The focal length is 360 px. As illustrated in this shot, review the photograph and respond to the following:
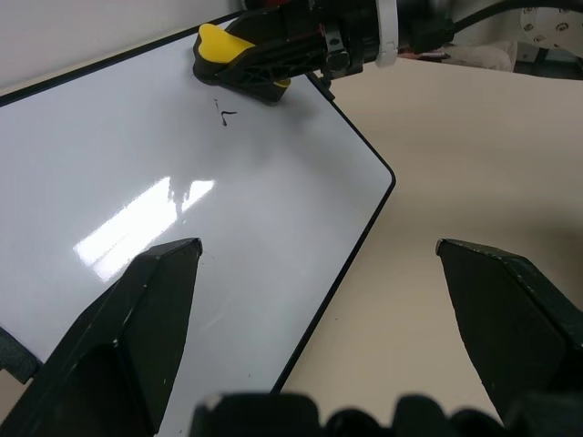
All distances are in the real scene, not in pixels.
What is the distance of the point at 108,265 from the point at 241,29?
17.5 cm

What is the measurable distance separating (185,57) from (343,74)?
107 mm

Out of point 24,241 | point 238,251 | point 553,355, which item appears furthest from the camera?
point 238,251

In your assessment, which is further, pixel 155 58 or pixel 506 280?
pixel 155 58

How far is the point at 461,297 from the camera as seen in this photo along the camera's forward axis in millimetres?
92

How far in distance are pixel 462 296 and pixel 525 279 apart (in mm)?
23

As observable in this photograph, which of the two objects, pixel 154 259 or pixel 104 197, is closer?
pixel 154 259

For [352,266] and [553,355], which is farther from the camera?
[352,266]

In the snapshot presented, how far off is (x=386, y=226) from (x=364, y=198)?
0.105ft

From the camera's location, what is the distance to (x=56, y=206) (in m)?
0.165

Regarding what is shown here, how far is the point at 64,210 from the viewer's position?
0.166 m

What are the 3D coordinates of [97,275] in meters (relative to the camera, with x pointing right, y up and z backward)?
(-0.089, -0.025, -0.164)

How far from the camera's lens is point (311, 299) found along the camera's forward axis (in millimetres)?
224

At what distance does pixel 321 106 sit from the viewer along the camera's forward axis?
1.009 feet

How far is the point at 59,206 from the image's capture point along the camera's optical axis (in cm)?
16.6

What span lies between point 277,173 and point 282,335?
0.355 feet

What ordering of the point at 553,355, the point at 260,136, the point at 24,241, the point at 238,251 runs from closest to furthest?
the point at 553,355, the point at 24,241, the point at 238,251, the point at 260,136

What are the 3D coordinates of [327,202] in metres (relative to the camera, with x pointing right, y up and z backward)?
(0.027, 0.014, -0.265)

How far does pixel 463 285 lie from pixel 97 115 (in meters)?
0.194

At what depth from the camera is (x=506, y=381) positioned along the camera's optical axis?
0.238 feet

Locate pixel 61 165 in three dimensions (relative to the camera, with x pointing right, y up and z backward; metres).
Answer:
(-0.112, 0.027, -0.173)

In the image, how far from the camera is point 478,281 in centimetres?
8.4

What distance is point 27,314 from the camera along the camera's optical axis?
14.4 centimetres
